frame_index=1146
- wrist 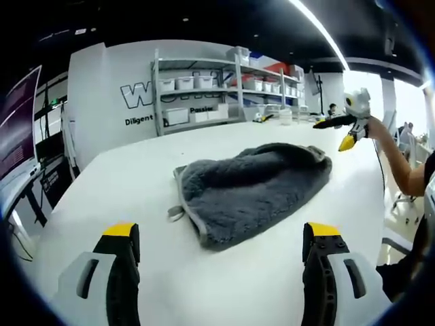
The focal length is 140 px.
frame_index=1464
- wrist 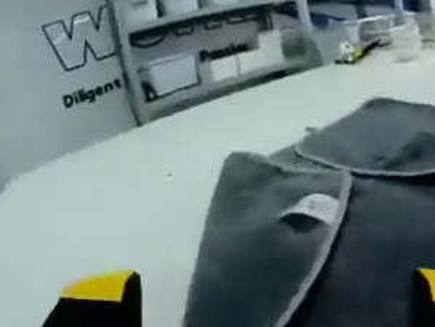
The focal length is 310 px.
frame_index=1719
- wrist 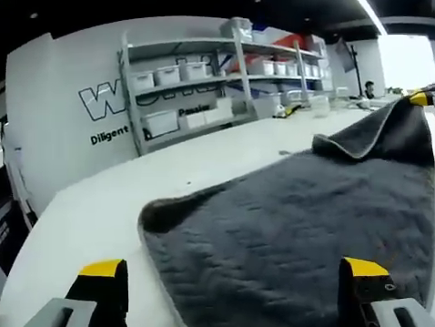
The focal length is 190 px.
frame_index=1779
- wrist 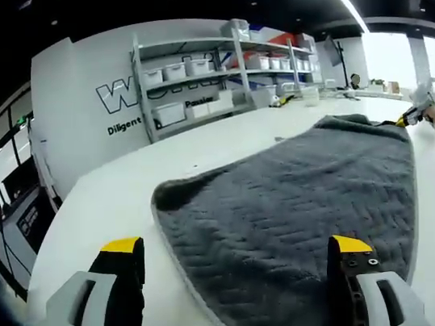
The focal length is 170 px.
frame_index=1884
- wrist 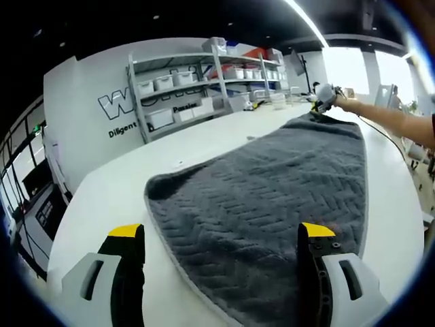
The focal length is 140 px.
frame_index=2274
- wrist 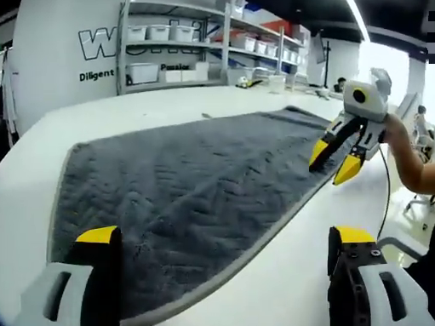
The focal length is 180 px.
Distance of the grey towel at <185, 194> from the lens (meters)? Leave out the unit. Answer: 0.20
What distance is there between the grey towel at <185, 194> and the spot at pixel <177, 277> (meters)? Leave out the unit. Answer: 0.10
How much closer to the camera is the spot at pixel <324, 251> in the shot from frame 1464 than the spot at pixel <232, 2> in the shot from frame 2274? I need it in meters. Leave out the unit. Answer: 1.81
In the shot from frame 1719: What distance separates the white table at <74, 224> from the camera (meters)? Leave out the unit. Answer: 0.33
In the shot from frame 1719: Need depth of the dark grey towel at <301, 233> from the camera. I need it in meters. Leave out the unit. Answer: 0.18
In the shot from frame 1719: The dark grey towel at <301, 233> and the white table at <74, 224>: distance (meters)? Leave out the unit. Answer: 0.44
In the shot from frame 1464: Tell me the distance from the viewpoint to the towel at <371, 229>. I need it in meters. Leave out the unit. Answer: 0.22
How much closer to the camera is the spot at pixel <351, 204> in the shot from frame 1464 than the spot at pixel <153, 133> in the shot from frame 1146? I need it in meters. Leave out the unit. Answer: 2.21
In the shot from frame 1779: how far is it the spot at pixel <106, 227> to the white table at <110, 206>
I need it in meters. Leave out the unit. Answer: 0.08
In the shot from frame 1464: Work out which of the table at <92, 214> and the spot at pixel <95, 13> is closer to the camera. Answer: table at <92, 214>
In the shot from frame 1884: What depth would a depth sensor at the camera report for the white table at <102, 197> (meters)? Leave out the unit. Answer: 0.30
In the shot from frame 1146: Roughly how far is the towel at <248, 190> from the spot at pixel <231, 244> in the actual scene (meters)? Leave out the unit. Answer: 0.10
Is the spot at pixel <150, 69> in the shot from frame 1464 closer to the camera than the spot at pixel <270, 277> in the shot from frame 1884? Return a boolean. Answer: False
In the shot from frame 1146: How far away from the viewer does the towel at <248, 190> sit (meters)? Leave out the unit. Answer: 0.23
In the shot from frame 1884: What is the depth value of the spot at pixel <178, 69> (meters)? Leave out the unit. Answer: 2.40
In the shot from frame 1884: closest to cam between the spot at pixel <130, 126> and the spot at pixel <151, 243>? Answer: spot at pixel <151, 243>
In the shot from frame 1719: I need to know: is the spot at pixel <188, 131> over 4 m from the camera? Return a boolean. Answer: False
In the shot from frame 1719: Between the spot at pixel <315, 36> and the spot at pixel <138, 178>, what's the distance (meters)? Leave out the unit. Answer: 5.66
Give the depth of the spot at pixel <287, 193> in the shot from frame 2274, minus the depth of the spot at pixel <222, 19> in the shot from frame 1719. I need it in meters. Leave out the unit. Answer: -2.65
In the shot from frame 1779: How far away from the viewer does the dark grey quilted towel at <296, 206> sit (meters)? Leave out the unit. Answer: 0.19
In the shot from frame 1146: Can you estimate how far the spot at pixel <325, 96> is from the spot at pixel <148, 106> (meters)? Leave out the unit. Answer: 6.56
